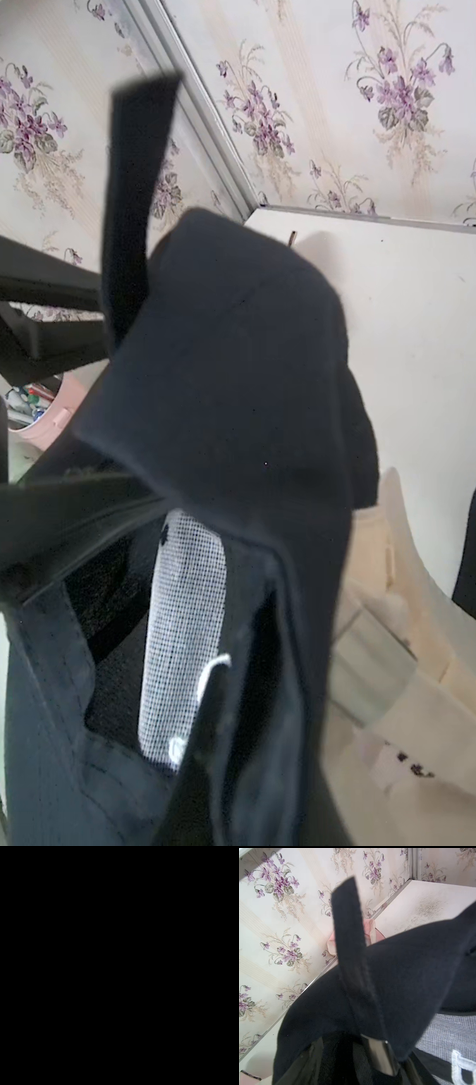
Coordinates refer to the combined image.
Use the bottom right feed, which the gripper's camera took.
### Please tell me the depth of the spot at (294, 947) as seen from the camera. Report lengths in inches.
Estimated at 18.2in.

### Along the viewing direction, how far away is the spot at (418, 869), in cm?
It's about 64.5cm away.

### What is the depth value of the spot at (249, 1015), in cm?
45.0cm, roughly.

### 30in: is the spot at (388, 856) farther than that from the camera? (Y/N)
N

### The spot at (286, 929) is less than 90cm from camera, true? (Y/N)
Y

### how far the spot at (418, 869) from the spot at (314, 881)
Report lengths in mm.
My estimate is 525mm.

